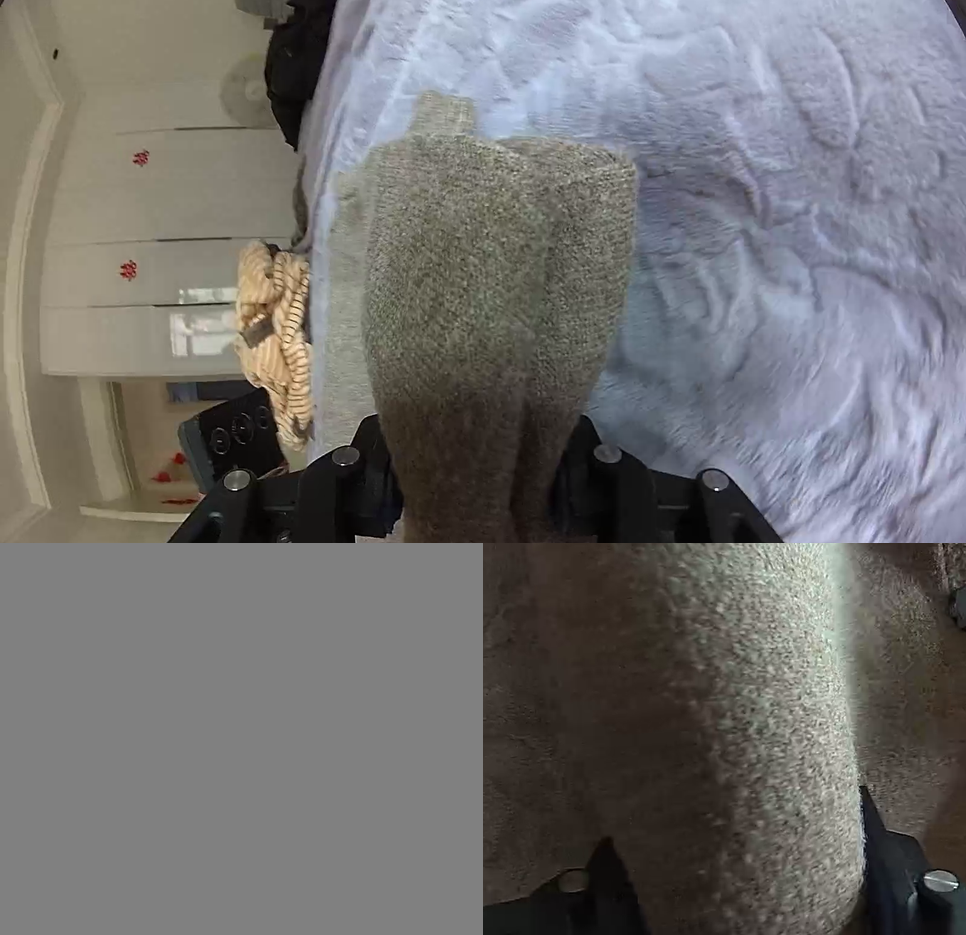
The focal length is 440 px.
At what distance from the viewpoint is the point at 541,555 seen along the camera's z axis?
0.301ft

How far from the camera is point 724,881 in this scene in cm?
8.4

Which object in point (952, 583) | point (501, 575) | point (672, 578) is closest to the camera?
point (672, 578)

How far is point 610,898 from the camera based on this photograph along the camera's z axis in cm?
8.7

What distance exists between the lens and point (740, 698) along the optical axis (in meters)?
0.086

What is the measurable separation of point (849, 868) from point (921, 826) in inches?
4.06

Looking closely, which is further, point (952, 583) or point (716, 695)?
point (952, 583)

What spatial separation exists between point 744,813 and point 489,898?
0.305 ft

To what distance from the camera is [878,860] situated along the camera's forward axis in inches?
3.83

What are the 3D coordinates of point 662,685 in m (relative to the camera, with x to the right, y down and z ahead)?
(-0.012, -0.010, 0.084)

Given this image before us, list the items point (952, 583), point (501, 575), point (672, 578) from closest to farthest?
1. point (672, 578)
2. point (501, 575)
3. point (952, 583)

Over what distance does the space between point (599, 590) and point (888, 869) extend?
88mm

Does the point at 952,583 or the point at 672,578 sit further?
the point at 952,583

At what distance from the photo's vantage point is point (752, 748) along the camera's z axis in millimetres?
86

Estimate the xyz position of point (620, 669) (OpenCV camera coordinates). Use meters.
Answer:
(-0.021, -0.014, 0.086)

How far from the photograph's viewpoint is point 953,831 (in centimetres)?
18.2

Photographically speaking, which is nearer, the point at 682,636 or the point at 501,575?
the point at 682,636

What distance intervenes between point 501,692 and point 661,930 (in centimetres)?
8.9

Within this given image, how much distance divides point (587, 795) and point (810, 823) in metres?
0.081

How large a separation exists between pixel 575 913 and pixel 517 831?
0.057 m

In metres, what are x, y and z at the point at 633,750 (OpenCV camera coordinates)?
(-0.019, 0.003, 0.089)

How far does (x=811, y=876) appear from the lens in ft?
0.290

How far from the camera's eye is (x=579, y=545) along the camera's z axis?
0.279 ft
